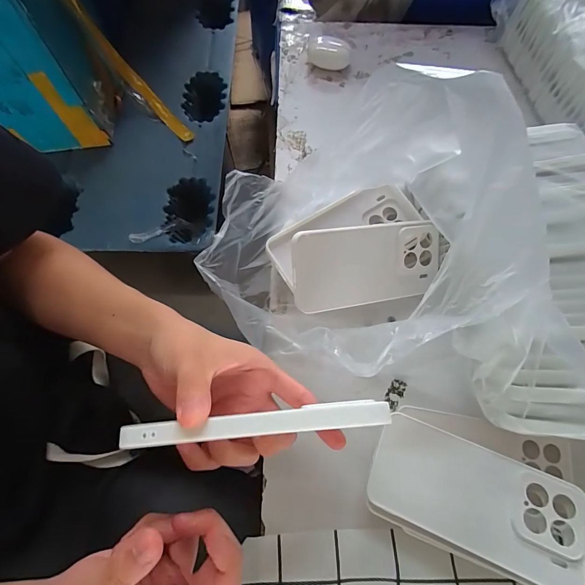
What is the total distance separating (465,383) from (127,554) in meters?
0.258

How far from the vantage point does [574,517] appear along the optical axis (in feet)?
0.816

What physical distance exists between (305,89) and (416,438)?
0.432 meters

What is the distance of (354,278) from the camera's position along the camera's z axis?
0.320 metres

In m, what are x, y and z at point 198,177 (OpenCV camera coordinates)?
(-0.293, -0.360, 1.058)

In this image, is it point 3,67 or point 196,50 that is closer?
point 3,67

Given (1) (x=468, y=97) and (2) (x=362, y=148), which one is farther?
(2) (x=362, y=148)

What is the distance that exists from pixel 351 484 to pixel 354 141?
0.307 meters

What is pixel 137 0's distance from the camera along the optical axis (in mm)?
1194

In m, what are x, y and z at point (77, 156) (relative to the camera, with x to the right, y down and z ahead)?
(-0.688, -0.434, 1.083)

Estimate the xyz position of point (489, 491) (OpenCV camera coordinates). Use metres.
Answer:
(0.152, 0.153, 0.260)

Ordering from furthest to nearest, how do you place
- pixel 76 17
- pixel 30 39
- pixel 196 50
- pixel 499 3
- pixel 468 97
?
pixel 196 50
pixel 76 17
pixel 30 39
pixel 499 3
pixel 468 97

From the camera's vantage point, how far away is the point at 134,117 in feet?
3.703

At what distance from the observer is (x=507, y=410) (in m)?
0.262

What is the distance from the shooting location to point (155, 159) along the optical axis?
1.105m

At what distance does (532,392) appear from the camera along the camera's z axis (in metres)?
0.256

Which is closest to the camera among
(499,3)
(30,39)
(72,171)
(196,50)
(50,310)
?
(50,310)

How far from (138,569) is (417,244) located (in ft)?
1.032

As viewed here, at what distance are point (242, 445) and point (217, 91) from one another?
1.262 metres

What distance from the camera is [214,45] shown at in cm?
126.4

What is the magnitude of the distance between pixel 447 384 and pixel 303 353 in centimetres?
12.9

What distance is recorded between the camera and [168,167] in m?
1.093
